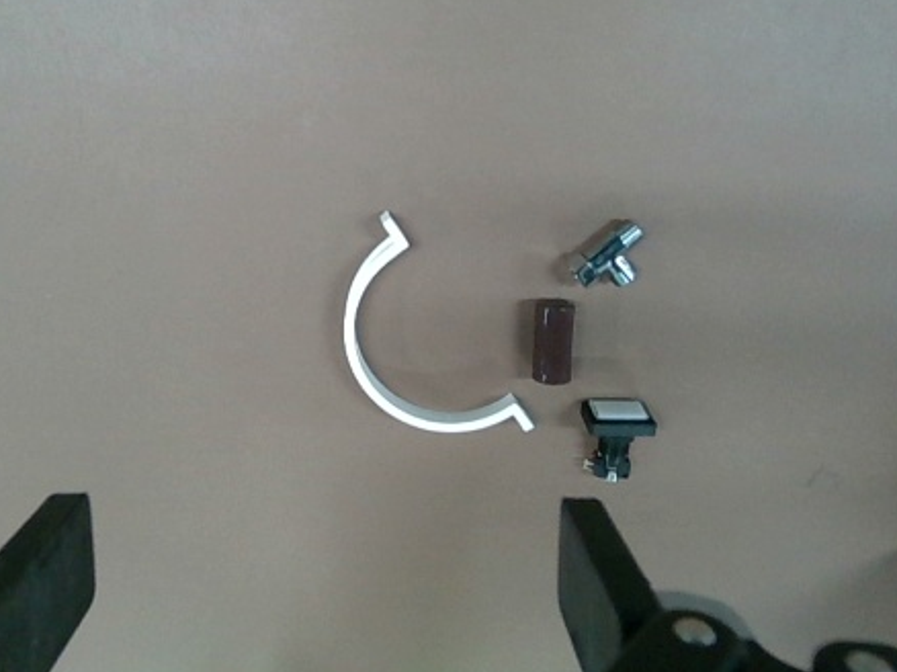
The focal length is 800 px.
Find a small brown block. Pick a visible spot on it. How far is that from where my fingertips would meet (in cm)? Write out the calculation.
Where the fingertips would meet: pixel (325, 542), depth ~ 16.4 cm
Small brown block: pixel (549, 341), depth ~ 59.2 cm
Forward = object depth - fingertip depth = 59.2 - 16.4 = 42.8 cm
Right of the fingertips ~ 14.1 cm
Down from the fingertips ~ 1.1 cm
Straight-line distance = sqrt(forward**2 + right**2 + down**2) = sqrt(42.8**2 + 14.1**2 + 1.1**2) = 45.1 cm
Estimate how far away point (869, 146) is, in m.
0.59
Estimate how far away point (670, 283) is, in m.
0.61
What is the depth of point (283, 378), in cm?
62.2
